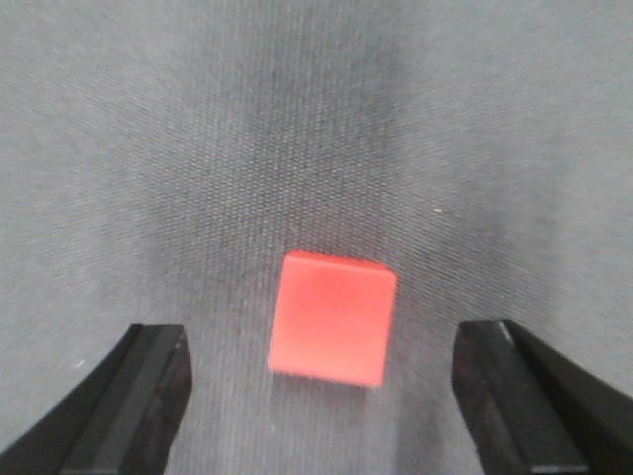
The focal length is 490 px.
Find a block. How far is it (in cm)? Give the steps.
Location: (332, 317)
Edge pixels: (274, 309), (390, 326)
Apparent size = √((390 - 274)² + (326 - 309)²) = 117 px
Physical size ≈ 3.5 cm
Depth = focal length · physical size / apparent size = 490 · 3.5 / 117 = 14.7 cm
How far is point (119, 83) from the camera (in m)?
0.180
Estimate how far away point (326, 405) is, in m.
0.181
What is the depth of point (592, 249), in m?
0.183
